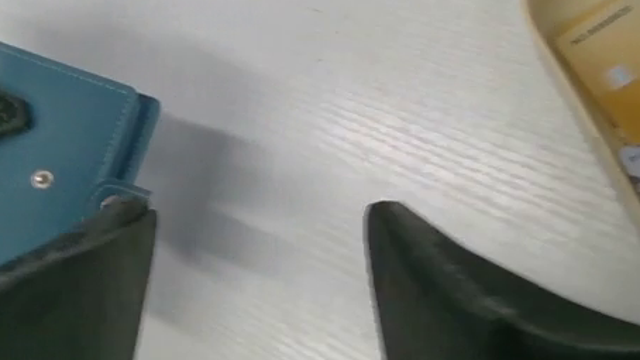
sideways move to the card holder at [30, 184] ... left 10.2 centimetres
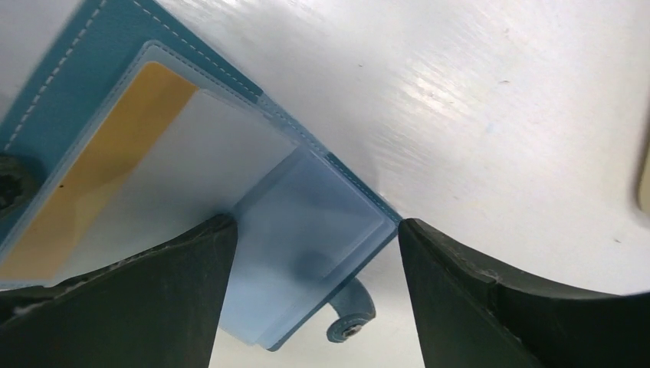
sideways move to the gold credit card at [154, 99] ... left 4.9 centimetres
